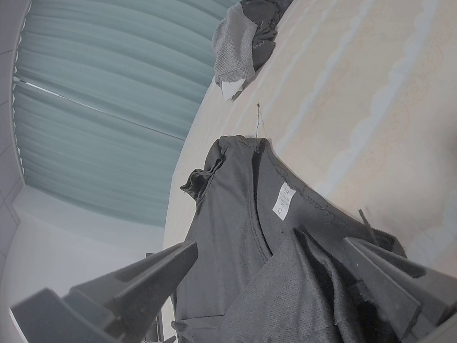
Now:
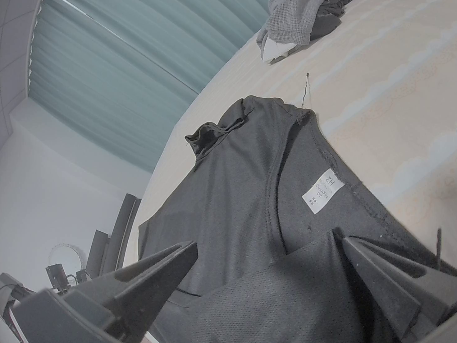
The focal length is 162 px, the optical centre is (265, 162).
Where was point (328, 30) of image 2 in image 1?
[267, 57]
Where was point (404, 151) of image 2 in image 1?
[331, 149]
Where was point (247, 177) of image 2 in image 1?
[234, 207]
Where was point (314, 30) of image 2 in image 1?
[255, 61]
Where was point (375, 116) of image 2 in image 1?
[307, 127]
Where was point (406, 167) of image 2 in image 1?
[335, 162]
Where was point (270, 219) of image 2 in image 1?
[256, 234]
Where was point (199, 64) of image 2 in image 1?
[176, 113]
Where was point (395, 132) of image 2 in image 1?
[323, 136]
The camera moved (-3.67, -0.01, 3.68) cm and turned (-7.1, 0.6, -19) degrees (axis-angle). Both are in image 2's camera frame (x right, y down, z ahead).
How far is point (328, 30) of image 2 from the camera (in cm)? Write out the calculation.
In image 1: (267, 57)
Lens distortion: too large to triangulate
Depth by eye ≈ 22.8 cm
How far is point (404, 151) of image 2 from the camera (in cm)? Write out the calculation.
In image 1: (331, 149)
Lens distortion: too large to triangulate
Depth by eye ≈ 8.6 cm
